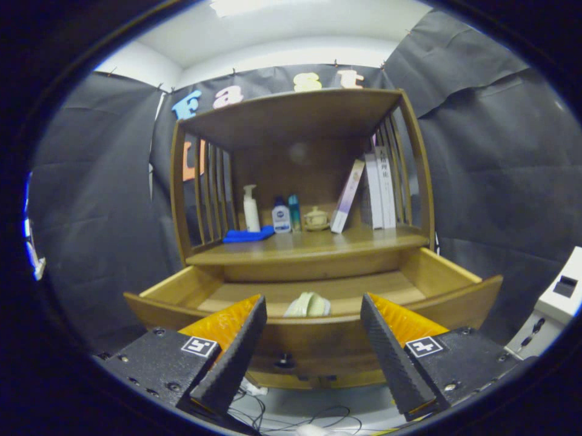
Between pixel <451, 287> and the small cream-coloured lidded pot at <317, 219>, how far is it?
46.2 centimetres
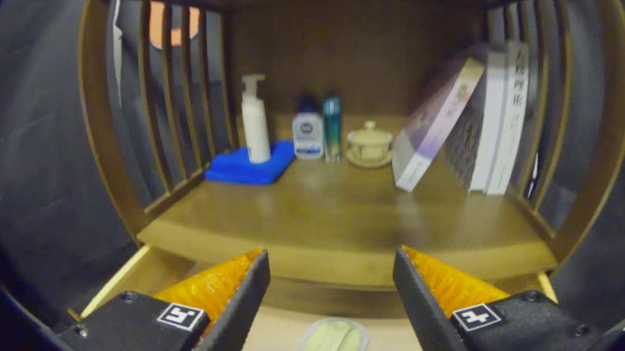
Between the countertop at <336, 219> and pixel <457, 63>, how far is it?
30.6 centimetres
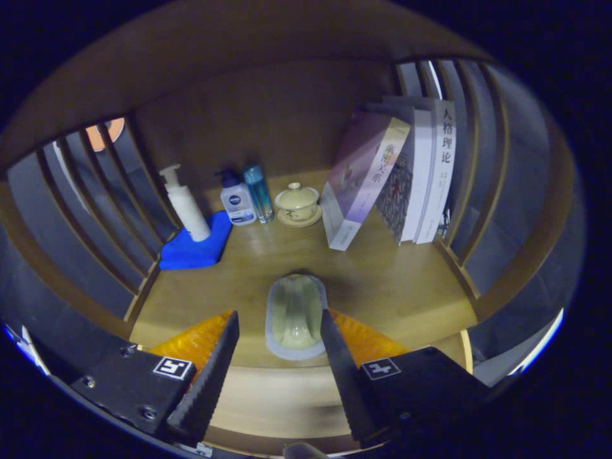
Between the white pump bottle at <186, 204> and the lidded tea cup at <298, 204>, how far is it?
20.8 centimetres
